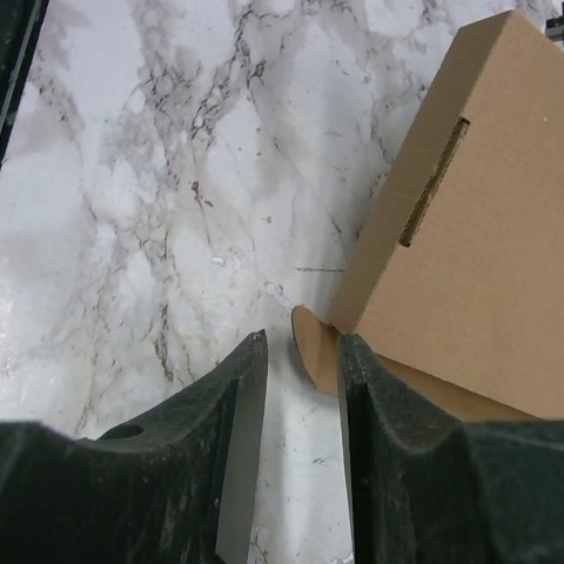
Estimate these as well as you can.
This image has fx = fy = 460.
end effector lateral offset to the box at (499, 279): Right: 3.0 inches
the box at (499, 279) depth estimate: 7.1 inches
